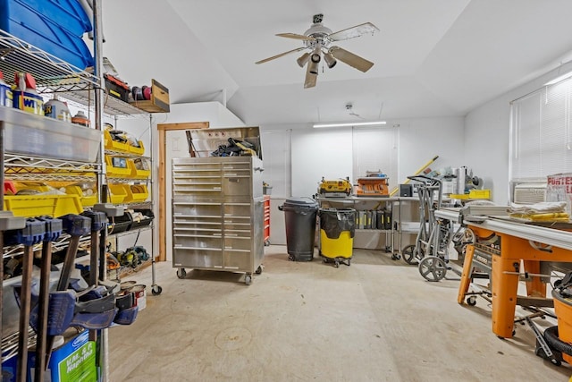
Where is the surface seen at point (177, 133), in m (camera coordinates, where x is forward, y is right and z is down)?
(3.64, -1.71, -0.90)

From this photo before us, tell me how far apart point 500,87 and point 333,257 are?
3.49 m

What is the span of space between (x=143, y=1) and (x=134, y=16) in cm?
22

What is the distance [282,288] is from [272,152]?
127 inches

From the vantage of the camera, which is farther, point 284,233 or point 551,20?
point 284,233

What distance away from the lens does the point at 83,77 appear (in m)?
1.21

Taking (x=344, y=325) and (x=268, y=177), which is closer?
(x=344, y=325)

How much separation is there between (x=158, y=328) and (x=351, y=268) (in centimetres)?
251

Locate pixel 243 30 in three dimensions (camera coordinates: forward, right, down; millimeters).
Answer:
(2707, -498, -1877)

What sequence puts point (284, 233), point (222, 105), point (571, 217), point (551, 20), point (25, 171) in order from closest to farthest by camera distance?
point (25, 171)
point (571, 217)
point (551, 20)
point (222, 105)
point (284, 233)

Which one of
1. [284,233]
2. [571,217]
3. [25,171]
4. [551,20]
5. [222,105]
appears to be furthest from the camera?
[284,233]

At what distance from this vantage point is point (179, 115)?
3686mm

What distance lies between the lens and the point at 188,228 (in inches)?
114

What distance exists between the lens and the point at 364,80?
12.5 ft

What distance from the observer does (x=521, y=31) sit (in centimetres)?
243

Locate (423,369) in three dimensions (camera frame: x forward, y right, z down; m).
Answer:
(1.50, 0.89, 1.16)

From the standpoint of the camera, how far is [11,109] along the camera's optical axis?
2.76 ft

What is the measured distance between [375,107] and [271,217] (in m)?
3.00

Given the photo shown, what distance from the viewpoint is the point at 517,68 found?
9.55 feet

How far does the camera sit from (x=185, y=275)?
3016 mm

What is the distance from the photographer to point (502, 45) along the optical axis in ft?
8.73

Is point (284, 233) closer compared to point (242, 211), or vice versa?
point (242, 211)

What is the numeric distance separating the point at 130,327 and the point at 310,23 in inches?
138
